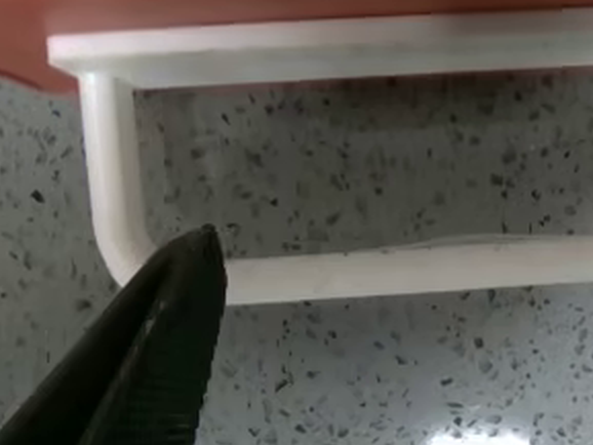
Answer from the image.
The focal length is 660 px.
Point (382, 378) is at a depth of 0.181 meters.
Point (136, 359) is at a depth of 0.087 meters.
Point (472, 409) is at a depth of 0.178 meters.
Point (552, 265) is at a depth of 0.133 meters.
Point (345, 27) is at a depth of 0.124 meters.
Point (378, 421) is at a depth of 0.181 meters.
